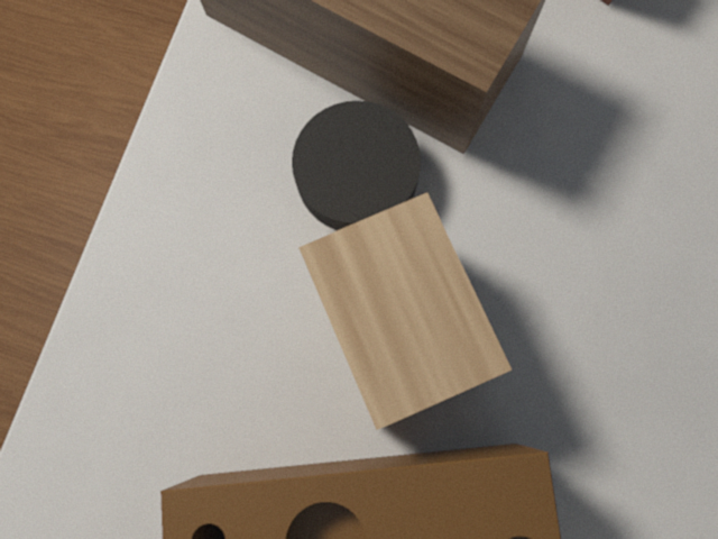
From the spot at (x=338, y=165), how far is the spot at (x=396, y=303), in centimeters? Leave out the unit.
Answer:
7.6
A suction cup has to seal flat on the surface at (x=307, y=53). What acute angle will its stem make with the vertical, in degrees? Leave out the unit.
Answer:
90
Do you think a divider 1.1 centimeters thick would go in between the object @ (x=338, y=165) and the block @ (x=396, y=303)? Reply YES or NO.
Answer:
NO
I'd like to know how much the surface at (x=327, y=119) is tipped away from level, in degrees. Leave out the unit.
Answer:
0
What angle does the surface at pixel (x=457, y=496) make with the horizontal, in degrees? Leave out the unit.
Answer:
0
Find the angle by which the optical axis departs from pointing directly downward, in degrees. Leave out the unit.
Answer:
12
